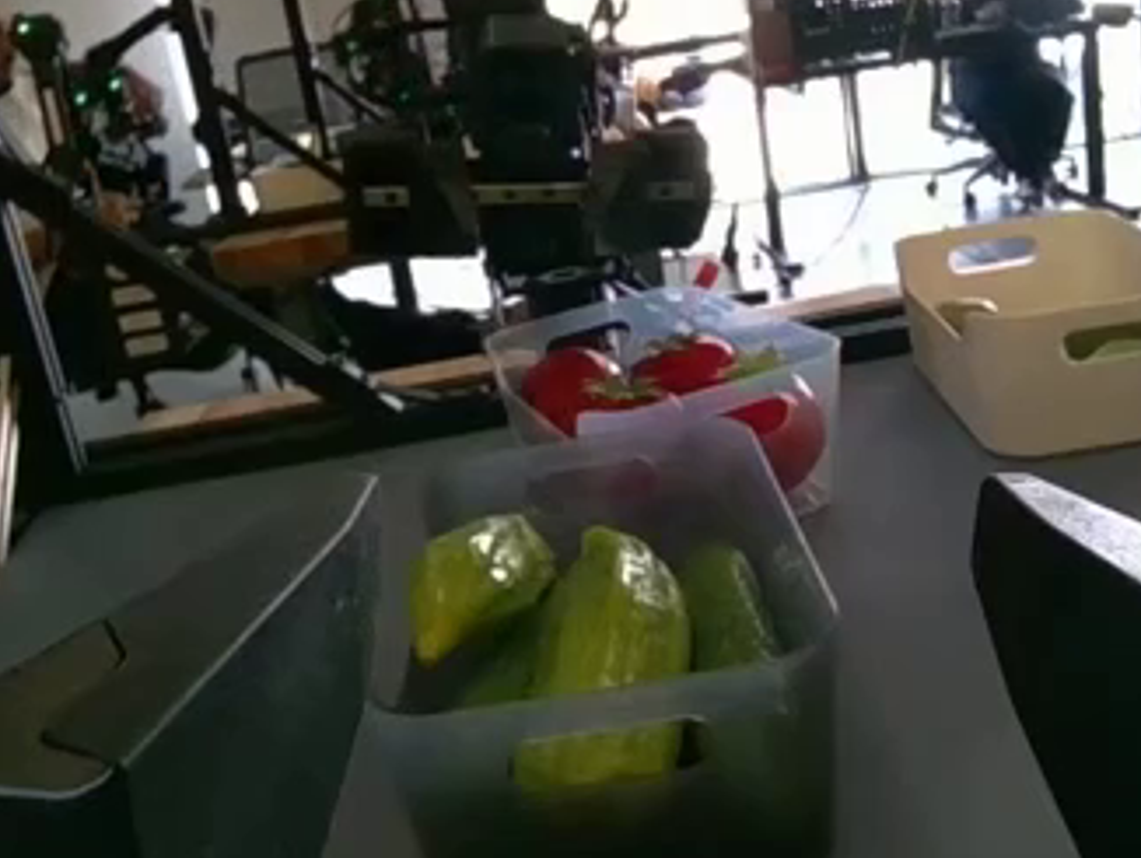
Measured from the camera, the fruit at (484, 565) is 39 cm away.
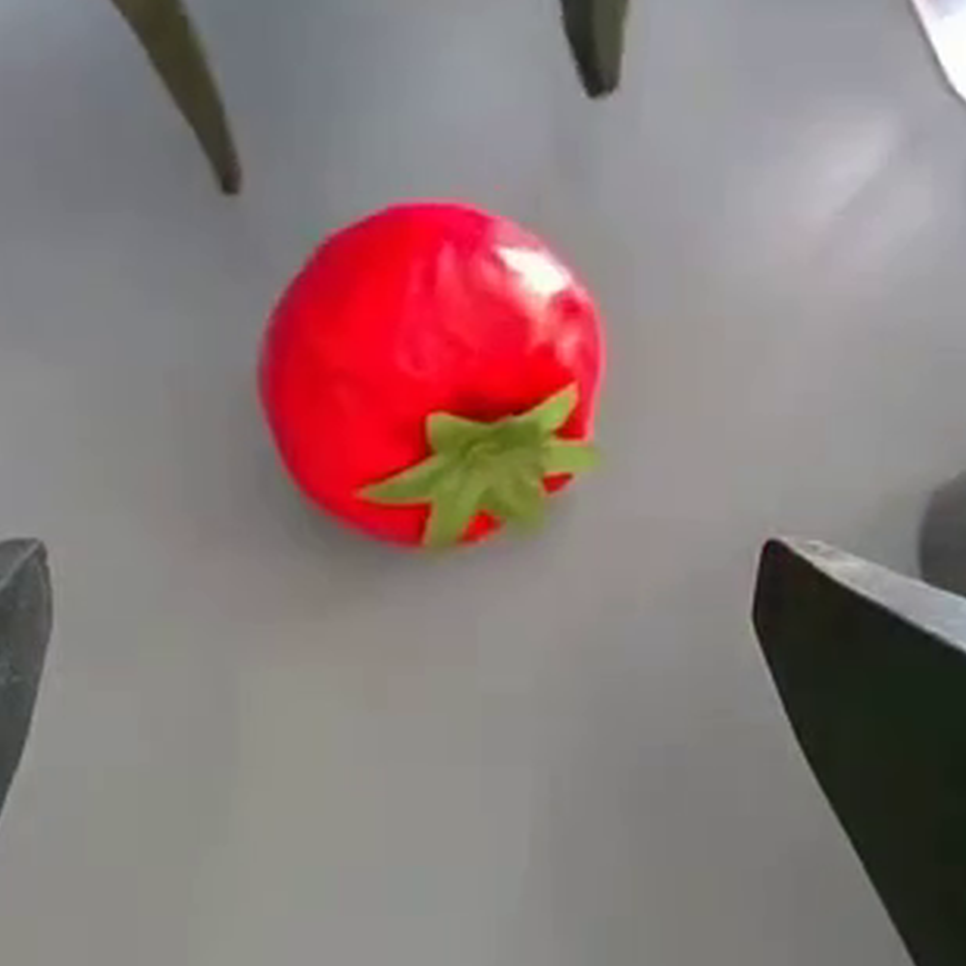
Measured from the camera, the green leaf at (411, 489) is 19 cm away.
